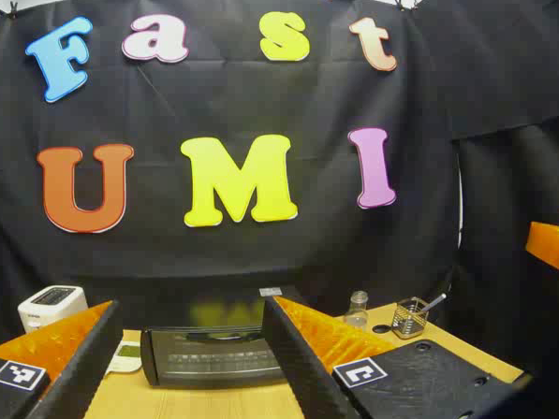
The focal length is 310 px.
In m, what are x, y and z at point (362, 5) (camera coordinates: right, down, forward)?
(0.429, -0.912, 0.940)

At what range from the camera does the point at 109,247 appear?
73.5 centimetres

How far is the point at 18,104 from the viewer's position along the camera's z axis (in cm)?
61.1

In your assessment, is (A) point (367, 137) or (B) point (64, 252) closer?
(B) point (64, 252)

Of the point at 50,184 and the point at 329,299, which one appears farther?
the point at 329,299

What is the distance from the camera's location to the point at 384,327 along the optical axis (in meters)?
0.751

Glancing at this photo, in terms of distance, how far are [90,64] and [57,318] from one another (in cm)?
86.6

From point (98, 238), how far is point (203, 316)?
399 millimetres

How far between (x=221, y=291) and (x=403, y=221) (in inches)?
25.58

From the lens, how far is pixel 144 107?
30.63 inches

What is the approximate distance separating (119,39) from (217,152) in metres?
0.562

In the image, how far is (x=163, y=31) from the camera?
772mm

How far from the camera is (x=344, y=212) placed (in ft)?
3.048

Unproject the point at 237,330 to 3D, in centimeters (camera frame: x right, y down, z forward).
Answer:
(-5.7, 23.5, 47.0)

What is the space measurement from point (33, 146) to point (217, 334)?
31.71 inches

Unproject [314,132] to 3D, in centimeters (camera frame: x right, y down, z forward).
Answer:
(11.9, -27.3, 92.8)

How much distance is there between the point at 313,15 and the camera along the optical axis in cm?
93.0

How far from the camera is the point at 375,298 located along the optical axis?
0.980 m

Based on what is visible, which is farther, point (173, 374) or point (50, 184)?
point (50, 184)

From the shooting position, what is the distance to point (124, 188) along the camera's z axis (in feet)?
2.468

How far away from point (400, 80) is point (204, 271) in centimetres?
98.1
